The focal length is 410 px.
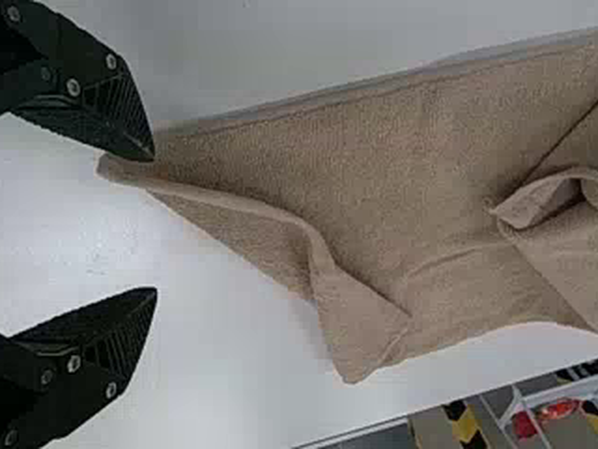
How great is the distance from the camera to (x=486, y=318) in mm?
441

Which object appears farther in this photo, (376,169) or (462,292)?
(462,292)

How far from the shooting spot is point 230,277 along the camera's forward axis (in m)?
0.307

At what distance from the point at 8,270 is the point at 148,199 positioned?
10.1cm

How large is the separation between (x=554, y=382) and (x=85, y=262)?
254.5 centimetres

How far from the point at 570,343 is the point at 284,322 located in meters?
0.445

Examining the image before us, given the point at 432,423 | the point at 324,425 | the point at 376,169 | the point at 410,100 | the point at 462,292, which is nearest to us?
the point at 410,100

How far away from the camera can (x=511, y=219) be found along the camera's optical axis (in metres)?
0.301

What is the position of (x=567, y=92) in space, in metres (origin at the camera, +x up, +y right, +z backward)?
(0.086, 0.174, -0.260)

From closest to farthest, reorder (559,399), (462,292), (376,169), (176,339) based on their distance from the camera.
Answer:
(376,169) < (176,339) < (462,292) < (559,399)

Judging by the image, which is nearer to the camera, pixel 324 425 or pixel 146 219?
pixel 146 219

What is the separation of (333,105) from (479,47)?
0.301 feet

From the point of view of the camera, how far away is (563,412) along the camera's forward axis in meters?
1.840

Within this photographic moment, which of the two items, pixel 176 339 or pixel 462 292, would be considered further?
pixel 462 292

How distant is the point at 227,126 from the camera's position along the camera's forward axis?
22.4 centimetres

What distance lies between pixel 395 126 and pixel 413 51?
0.144 ft

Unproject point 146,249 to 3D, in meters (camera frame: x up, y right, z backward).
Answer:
(-0.017, -0.101, -0.269)

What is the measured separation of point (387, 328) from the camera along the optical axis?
375 millimetres

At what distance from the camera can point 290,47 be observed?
20.7 centimetres

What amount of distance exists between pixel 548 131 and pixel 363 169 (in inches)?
5.37

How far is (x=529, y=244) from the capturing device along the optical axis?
1.010 ft

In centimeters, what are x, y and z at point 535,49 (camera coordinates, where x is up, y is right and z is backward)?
(10.4, 14.1, -23.9)

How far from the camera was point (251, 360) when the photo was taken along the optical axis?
386 millimetres
